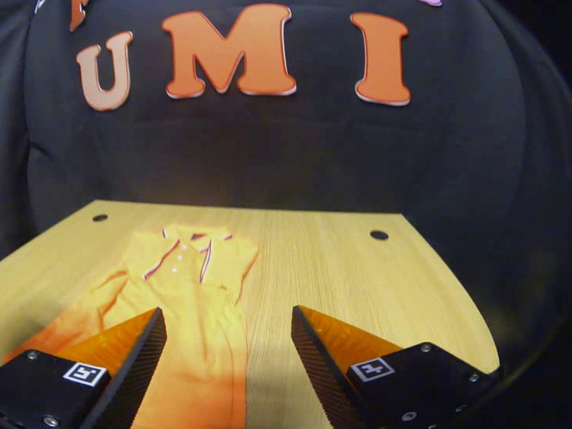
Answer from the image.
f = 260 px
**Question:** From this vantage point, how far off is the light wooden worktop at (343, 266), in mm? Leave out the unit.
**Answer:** 490

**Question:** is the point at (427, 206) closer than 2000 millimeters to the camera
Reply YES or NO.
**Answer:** YES

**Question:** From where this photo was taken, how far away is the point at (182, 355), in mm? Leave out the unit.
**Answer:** 250

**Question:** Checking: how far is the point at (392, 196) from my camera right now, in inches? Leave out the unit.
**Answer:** 29.0

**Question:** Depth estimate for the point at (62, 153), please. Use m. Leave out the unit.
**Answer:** 0.614

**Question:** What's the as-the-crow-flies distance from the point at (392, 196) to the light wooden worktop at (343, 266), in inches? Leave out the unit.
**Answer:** 14.8

